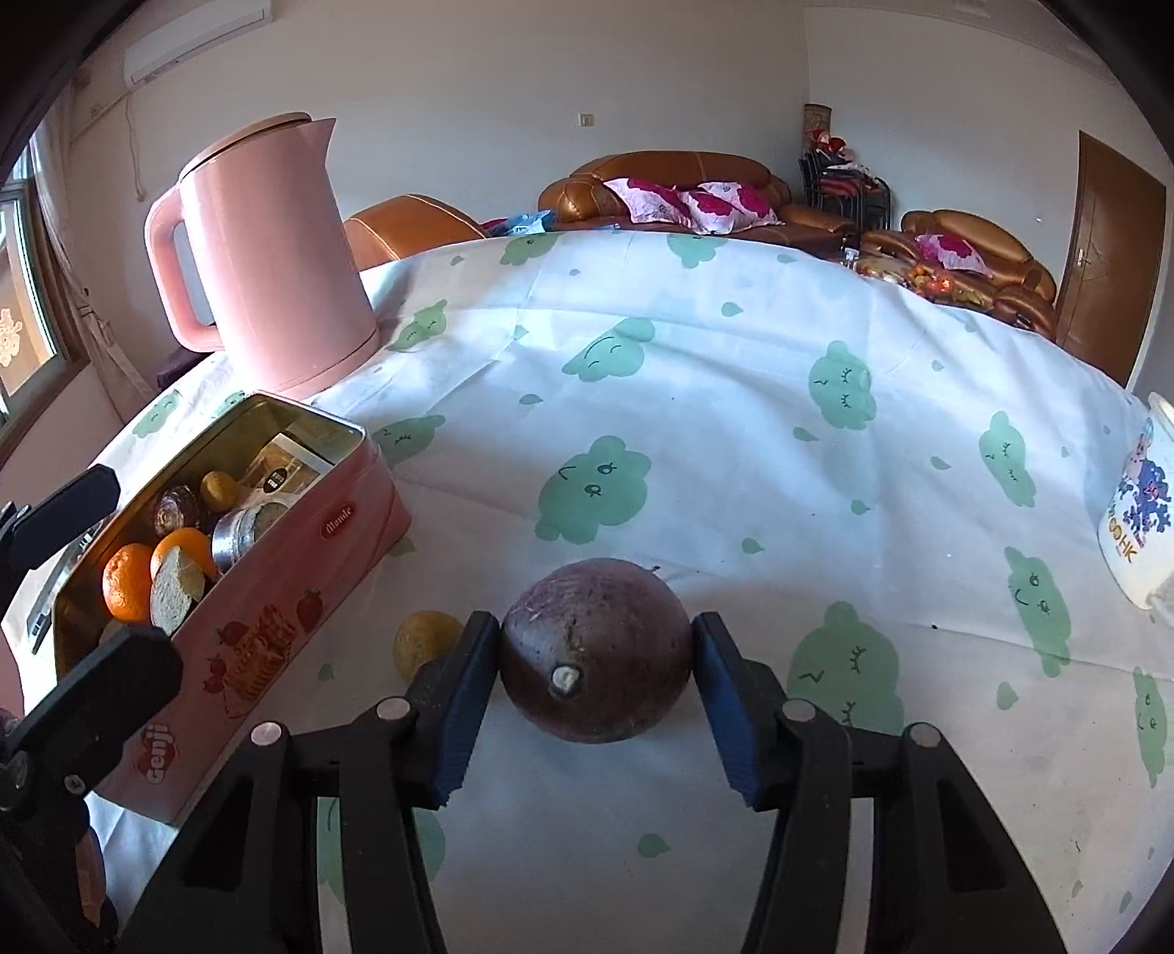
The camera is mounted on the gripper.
- 3 inches of clearance, enough for the larger purple fruit located at (596, 643)? (Y/N)
= Y.
- Find the distance between the pink kettle located at (246, 263) and the camera. [inches]
= 8.5
- Range to the pink tin located at (263, 610)? [inches]
= 5.0
